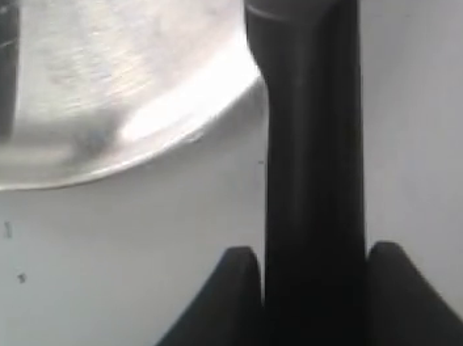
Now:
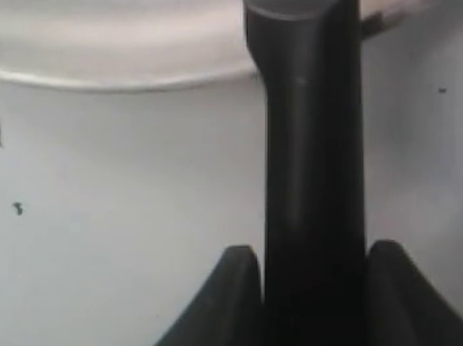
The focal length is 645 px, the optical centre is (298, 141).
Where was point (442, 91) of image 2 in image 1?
[258, 167]
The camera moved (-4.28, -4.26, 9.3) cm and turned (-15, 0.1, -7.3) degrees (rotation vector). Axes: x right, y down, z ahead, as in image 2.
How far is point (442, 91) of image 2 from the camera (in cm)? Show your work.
In image 1: (258, 167)
Lens distortion: small
Without the rotation = (258, 167) rotated by (15, -0.1, 7.3) degrees = (264, -9)
Parallax in x = 264 − 442 = -178 px
Pixels from centre = 264 − 298 = -34 px
Depth = (focal length × move right − pixels from centre × move ahead) ÷ parallax = (645 × (-4.28) − (-34) × 9.3) ÷ (-178) = (-2760.6 − (-316.2)) ÷ (-178) = -2444.4 ÷ (-178) = 13.7 cm
